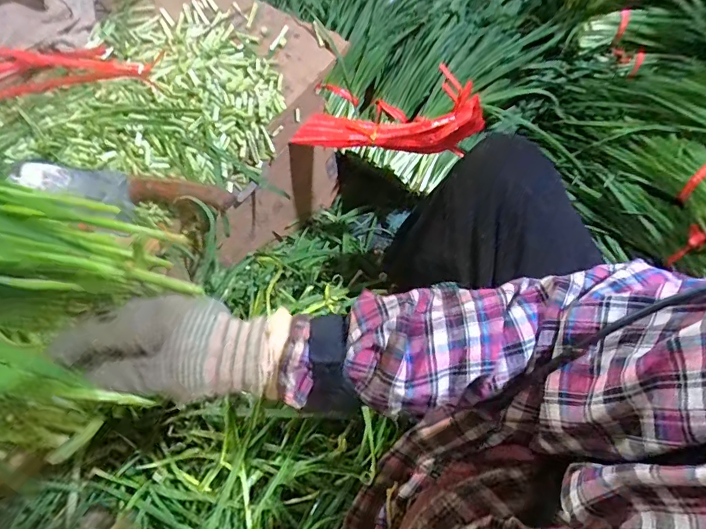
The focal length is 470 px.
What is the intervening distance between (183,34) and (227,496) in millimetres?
622

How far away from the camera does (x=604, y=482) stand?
0.247 meters

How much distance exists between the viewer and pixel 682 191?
676mm

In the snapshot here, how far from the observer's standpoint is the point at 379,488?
0.408 m

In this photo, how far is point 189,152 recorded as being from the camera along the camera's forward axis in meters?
0.575

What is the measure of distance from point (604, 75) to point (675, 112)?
0.478 feet

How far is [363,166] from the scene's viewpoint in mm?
793

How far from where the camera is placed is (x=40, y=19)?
66.5 centimetres

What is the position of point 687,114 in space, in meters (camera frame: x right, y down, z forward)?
(0.491, -0.221, 0.687)

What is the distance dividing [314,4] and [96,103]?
491mm

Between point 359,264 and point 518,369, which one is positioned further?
point 359,264

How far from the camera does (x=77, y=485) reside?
542 millimetres

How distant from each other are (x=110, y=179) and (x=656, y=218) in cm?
75.2

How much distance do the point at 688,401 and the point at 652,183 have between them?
58.9cm

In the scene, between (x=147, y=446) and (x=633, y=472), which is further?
(x=147, y=446)

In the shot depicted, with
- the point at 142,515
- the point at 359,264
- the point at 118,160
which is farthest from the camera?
the point at 359,264

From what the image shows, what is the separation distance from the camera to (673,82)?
0.738 metres

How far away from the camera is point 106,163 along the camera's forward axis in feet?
1.851

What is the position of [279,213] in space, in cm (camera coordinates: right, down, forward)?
(-11.2, -7.8, 72.0)

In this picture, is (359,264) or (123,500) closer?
(123,500)

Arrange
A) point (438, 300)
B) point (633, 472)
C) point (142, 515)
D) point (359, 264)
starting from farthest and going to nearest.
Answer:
point (359, 264), point (142, 515), point (438, 300), point (633, 472)

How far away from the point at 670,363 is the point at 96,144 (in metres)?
0.611

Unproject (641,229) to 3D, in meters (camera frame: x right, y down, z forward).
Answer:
(0.436, -0.053, 0.709)
